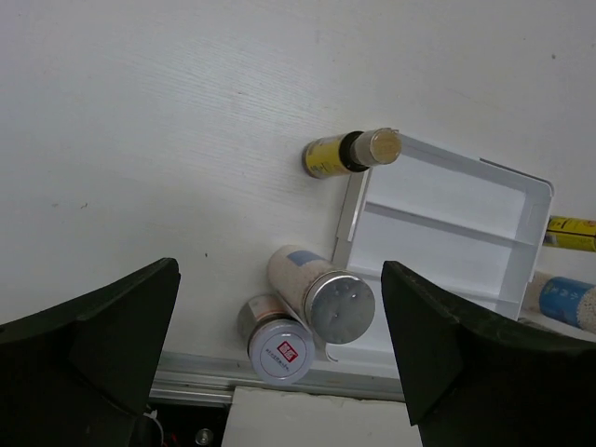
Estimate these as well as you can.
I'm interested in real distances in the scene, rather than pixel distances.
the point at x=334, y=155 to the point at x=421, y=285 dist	23 centimetres
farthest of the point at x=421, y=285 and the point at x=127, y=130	The point at x=127, y=130
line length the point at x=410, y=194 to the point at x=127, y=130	33 centimetres
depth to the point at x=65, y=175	36 centimetres
